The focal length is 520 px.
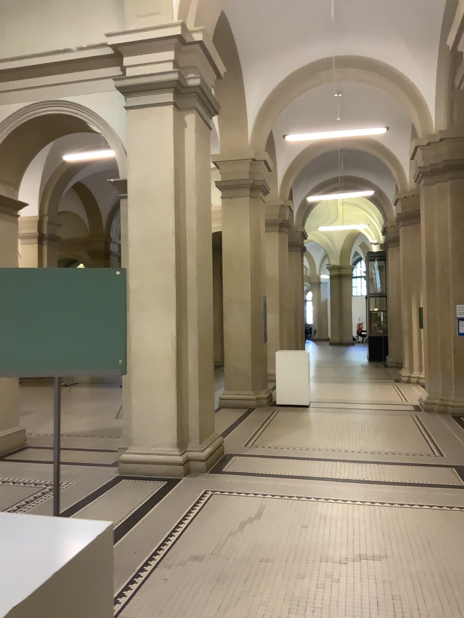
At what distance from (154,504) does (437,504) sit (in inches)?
94.1

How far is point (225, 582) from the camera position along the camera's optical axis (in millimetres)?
3152

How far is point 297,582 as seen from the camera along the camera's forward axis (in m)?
3.14

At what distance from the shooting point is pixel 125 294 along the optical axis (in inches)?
78.9

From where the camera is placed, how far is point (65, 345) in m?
1.92

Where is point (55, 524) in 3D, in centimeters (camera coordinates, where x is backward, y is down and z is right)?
(-152, 65, -52)

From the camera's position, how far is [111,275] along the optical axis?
1947 millimetres

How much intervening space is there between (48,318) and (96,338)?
7.5 inches

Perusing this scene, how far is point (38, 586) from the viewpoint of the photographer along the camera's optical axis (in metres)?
1.23

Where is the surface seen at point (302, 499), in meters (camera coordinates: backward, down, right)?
(-4.52, 1.73, 0.62)

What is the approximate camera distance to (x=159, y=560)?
343cm

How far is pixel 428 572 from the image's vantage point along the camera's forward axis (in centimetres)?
326

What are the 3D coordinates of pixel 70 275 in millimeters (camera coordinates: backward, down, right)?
(-1929, -101, -600)

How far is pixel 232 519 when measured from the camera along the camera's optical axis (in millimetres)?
4105
